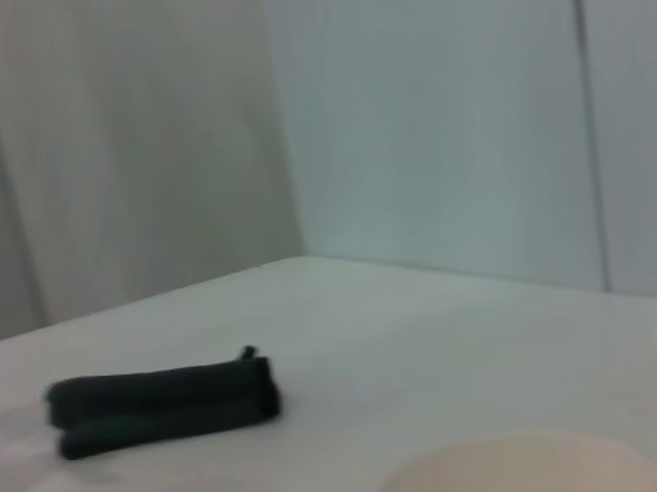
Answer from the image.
Measured from the camera, the farther of pixel (180, 394) and pixel (221, 304) is pixel (221, 304).
In the real scene, pixel (375, 49) and pixel (639, 447) are separated by 18in, point to point.
The range from the camera to pixel (375, 49) is 30in.
Looking at pixel (624, 196) and pixel (639, 447), what sits nearer the lens is pixel (639, 447).
Weighing pixel (204, 47) against pixel (15, 202) for camera distance, the nearer is pixel (204, 47).
